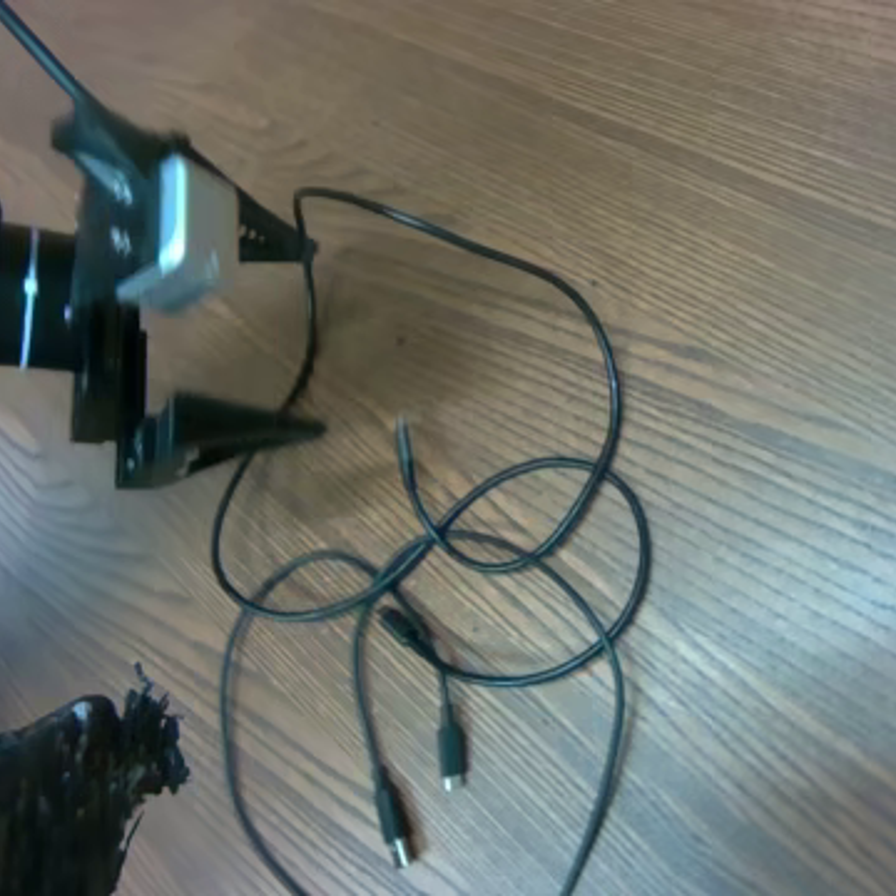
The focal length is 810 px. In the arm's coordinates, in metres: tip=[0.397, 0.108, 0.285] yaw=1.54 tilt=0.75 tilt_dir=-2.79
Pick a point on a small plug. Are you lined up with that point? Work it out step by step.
Small plug: pixel (389, 807)
Going straight down, the gripper lands at: (764, 676)
Gap right in the picture ≈ -0.189 m
Gap up in the picture ≈ -0.066 m
Picture right, in the arm's axes = (cos(yaw), sin(yaw)) = (cos(1.54), sin(1.54)) = (0.031, 1.000)
Picture up, in the arm's axes = (-sin(yaw), cos(yaw)) = (-1.000, 0.031)
Move = gap right × picture right + gap up × picture up = -0.189 × (0.031, 1.000) + (-0.066) × (-1.000, 0.031) = (0.060, -0.191) m
Goal = tip + move = (0.397, 0.108) + (0.060, -0.191) = (0.457, -0.083) m
Length of the move = √(0.060² + (-0.191)²) = 0.200 m
Lined up (within 0.02 m)? 0.200 ≥ 0.02, so no
